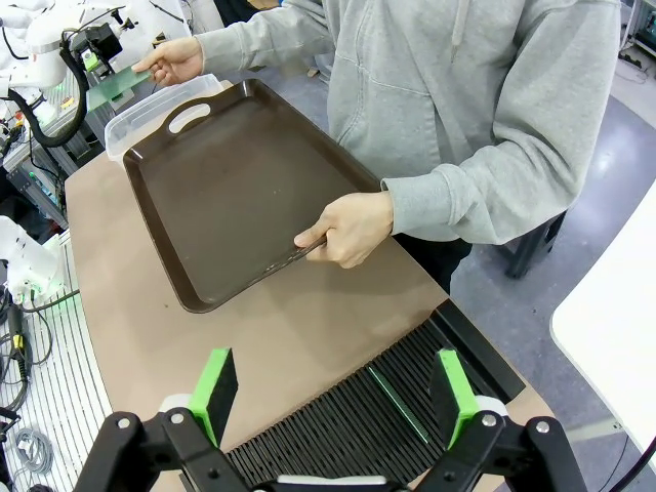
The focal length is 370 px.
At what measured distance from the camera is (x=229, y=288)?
441mm

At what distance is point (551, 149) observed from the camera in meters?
0.377

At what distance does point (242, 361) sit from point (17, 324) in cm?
79.1

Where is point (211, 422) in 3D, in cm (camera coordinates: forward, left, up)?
(10.3, 3.6, -5.1)

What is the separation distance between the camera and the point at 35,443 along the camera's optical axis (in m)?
0.620

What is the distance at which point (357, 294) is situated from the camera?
60.1cm

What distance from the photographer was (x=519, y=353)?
1.287 meters

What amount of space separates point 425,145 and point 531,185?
0.564ft

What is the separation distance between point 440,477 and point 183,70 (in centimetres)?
65.8

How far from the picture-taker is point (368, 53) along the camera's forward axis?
472 millimetres

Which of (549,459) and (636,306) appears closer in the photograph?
(549,459)

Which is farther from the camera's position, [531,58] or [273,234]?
[273,234]

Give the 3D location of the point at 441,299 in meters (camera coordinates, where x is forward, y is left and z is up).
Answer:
(0.576, -0.183, -0.068)

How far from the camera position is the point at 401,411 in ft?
1.564

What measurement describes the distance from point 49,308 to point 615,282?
4.472 feet

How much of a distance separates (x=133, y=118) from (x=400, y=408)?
94.2 cm

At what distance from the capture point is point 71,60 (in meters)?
0.504

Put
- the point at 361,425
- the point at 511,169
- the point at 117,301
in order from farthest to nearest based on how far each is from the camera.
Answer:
the point at 117,301
the point at 361,425
the point at 511,169

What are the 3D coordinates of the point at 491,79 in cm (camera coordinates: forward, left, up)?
(40.5, -21.1, 23.1)

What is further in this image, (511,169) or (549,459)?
(511,169)

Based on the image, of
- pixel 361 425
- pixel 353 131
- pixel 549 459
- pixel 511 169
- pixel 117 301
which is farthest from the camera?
pixel 117 301

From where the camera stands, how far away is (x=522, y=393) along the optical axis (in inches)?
18.42

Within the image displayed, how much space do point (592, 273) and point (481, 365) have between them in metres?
0.303
